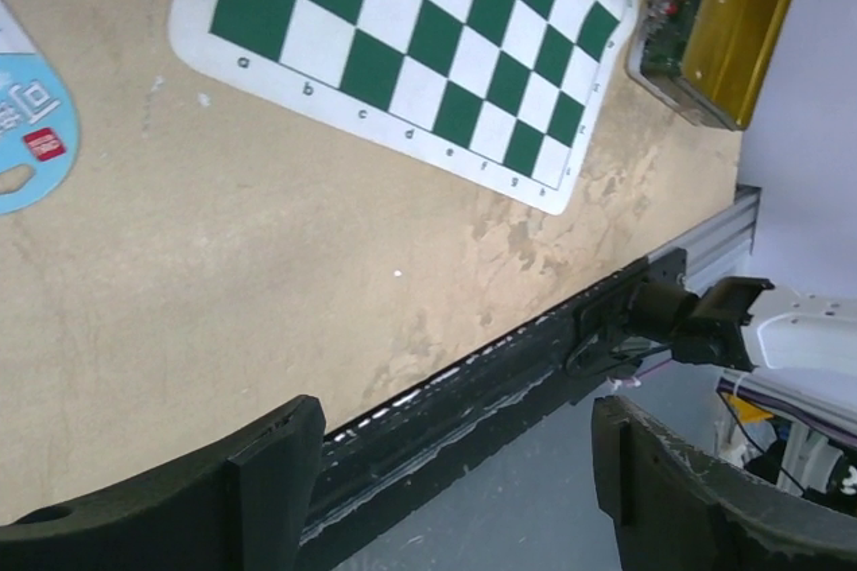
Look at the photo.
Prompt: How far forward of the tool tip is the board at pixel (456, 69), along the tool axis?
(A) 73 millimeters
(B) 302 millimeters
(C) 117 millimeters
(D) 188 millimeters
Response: (B) 302 millimeters

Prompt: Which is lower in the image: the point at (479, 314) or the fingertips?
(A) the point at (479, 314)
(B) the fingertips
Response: (B) the fingertips

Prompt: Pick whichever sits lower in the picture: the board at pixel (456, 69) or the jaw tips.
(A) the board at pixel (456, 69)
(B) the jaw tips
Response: (B) the jaw tips

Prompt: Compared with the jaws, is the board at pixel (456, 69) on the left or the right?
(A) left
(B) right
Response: (A) left

